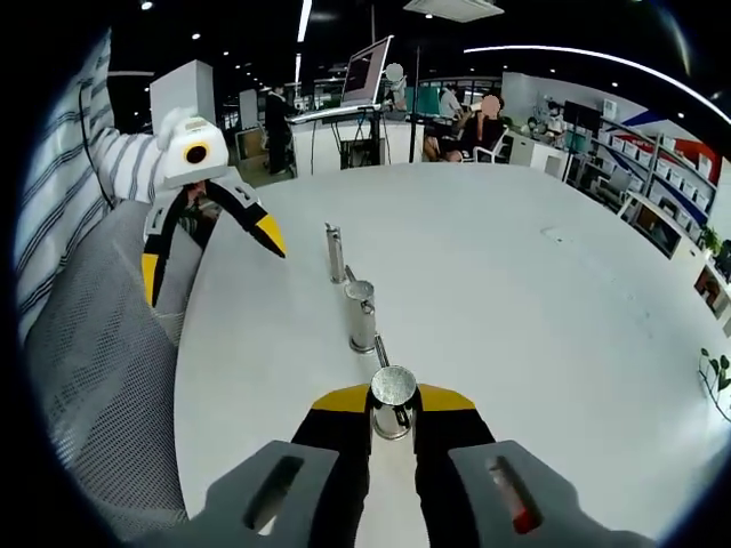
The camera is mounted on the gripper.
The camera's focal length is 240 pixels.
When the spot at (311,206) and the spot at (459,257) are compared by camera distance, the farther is the spot at (311,206).
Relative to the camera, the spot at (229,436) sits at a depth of 13.0 cm.
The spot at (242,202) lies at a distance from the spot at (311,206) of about 21.3 cm.
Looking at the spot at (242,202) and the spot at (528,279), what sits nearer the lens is the spot at (242,202).
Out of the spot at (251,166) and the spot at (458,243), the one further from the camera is the spot at (251,166).
